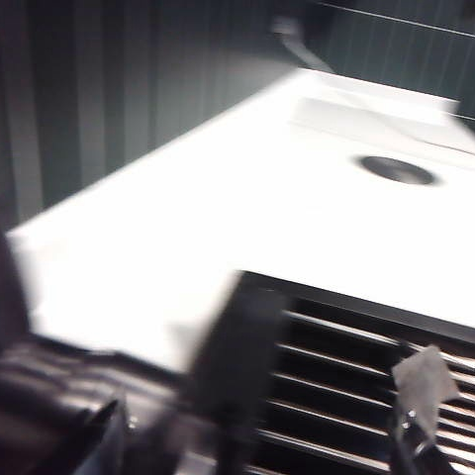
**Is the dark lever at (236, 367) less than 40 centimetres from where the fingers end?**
yep

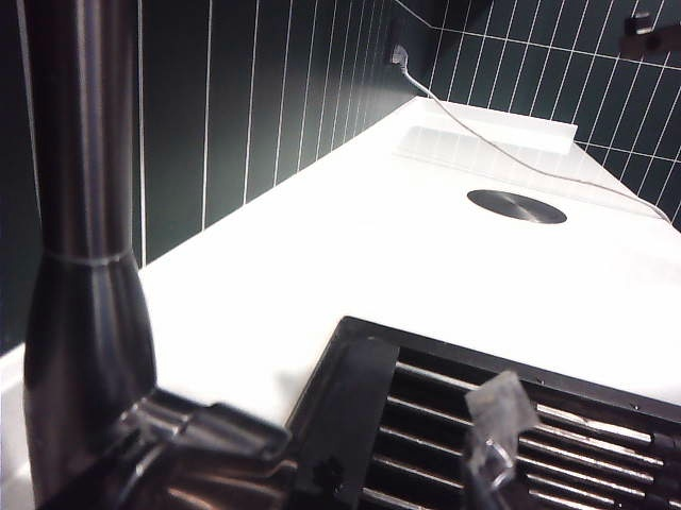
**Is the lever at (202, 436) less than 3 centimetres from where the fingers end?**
nope

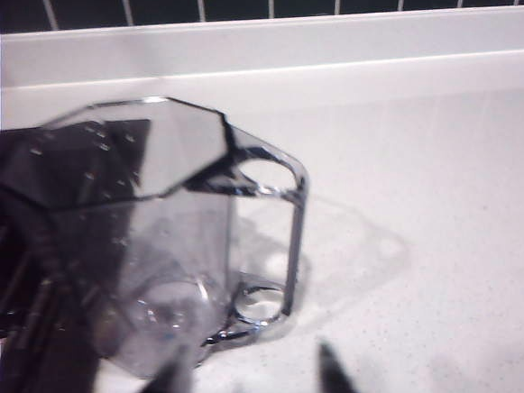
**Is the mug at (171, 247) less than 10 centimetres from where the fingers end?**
yep

